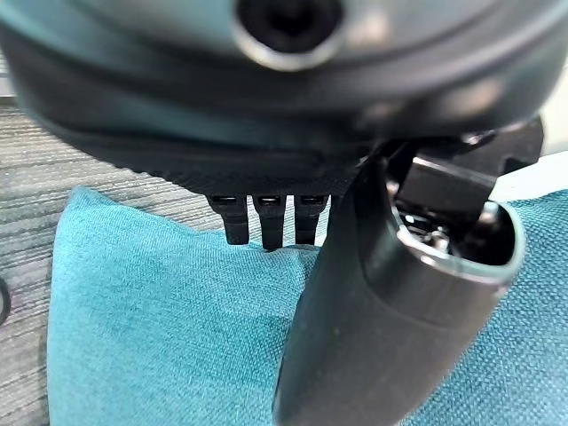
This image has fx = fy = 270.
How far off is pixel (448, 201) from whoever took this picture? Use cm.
Its depth is about 6.4 cm.

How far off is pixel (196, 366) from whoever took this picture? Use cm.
Its depth is about 14.4 cm.

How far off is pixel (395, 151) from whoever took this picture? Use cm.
Its depth is about 6.4 cm.

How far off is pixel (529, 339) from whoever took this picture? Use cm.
Its depth is about 10.2 cm.

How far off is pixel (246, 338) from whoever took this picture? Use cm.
Its depth is about 14.4 cm.

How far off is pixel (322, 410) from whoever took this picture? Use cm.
Its depth is about 8.2 cm.

